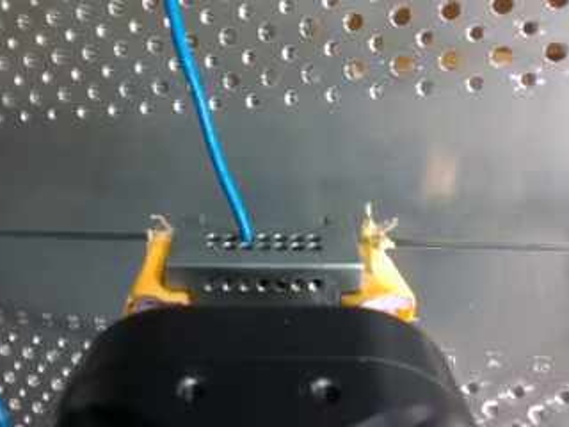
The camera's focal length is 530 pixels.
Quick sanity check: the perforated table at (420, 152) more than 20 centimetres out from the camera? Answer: Yes
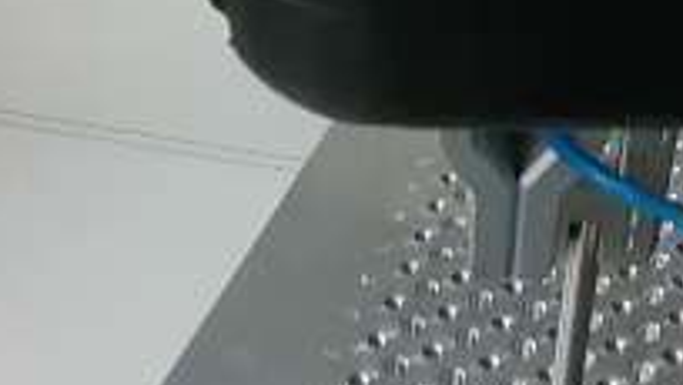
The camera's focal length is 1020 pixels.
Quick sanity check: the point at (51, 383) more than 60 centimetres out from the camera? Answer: Yes
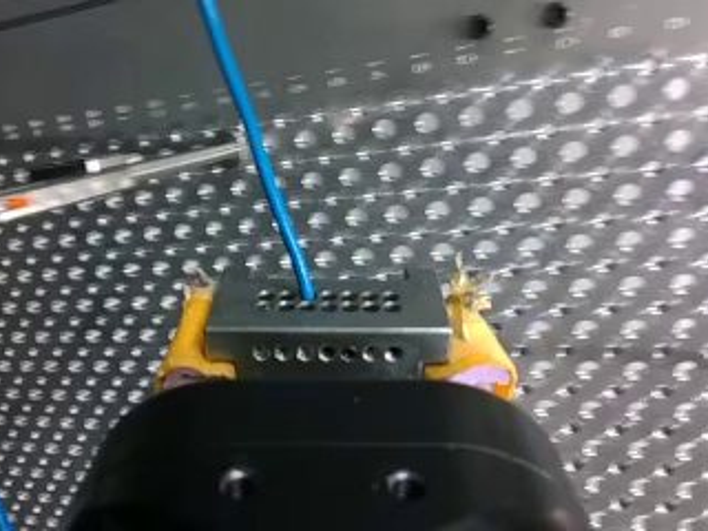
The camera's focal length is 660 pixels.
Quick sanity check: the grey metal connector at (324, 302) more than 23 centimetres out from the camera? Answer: No
